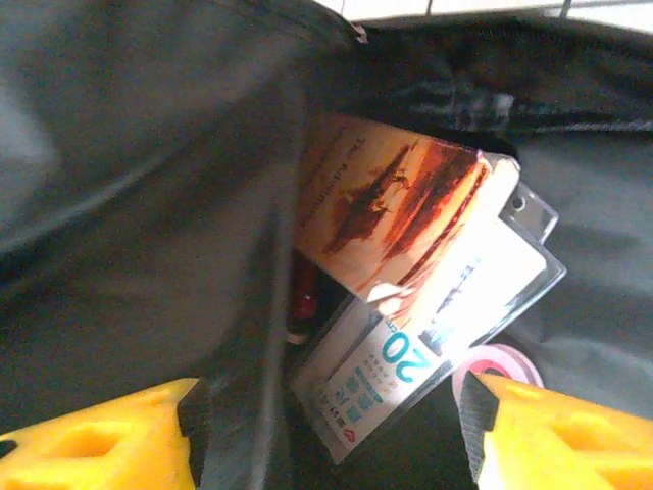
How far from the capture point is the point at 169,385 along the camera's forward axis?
3.35 inches

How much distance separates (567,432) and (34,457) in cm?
8.7

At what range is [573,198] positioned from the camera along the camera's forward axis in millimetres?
213

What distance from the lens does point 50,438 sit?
6.5 centimetres

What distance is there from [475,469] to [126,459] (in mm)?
69

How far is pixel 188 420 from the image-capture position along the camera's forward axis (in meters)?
0.081

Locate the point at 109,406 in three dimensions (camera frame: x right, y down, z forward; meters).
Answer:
(-0.041, 0.030, 0.076)

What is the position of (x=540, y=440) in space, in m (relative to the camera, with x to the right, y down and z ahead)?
(0.033, 0.030, 0.062)

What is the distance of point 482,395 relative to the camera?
0.081 meters

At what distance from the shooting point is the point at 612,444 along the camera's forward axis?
65 millimetres

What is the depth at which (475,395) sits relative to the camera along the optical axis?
84 millimetres

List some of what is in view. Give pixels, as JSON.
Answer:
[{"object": "large soft black fabric backpack", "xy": [122, 153]}, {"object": "orange-brown sunset cover", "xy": [393, 204]}]

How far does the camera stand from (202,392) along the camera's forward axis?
0.089m
